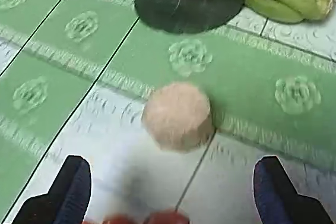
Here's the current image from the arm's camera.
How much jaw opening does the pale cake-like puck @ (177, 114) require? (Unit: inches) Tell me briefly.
Width-wise, the pale cake-like puck @ (177, 114) comes in at 1.2 in.
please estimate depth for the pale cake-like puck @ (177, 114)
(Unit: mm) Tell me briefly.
The camera is separated from the pale cake-like puck @ (177, 114) by 147 mm.
